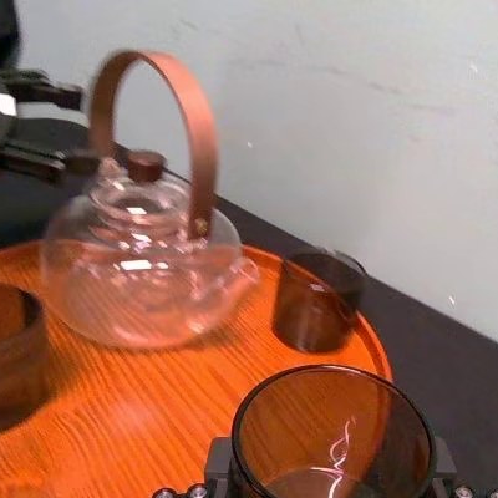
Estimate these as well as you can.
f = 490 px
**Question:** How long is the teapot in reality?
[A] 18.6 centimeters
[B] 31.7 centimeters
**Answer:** [A]

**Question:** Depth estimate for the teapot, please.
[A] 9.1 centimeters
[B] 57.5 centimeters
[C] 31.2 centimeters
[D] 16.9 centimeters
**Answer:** [C]

